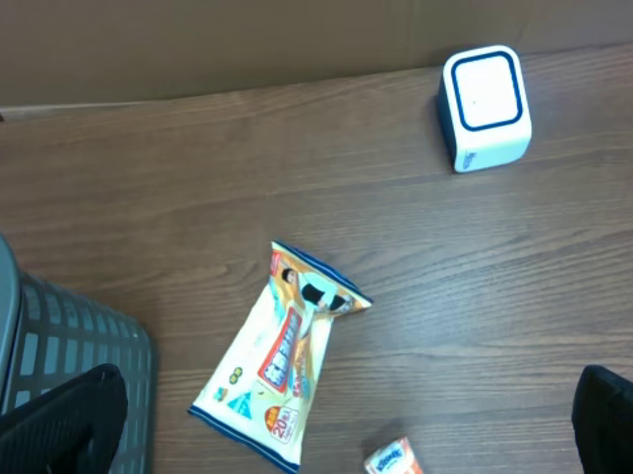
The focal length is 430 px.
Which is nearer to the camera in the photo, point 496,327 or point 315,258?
point 496,327

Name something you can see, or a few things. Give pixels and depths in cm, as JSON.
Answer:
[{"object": "scanner", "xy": [487, 108], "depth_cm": 48.3}]

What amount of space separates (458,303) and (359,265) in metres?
0.125

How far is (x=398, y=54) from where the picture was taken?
0.573 meters

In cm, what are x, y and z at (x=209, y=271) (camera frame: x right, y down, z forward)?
(-13.4, 4.4, 54.9)

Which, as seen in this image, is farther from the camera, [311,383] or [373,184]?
[373,184]

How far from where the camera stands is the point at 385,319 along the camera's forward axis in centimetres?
50.1

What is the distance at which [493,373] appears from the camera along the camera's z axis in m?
0.467

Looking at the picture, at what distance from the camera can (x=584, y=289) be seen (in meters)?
0.477

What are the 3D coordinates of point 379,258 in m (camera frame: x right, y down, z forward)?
(0.077, 0.027, 0.523)

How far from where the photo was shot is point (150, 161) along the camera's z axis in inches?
24.00

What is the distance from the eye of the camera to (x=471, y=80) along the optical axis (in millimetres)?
484

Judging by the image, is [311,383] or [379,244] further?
[379,244]

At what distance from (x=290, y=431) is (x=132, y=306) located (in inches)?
10.08

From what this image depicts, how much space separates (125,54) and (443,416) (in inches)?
23.66

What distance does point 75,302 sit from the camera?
368 mm

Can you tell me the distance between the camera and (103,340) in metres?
0.394

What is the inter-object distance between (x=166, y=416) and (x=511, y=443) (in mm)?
386
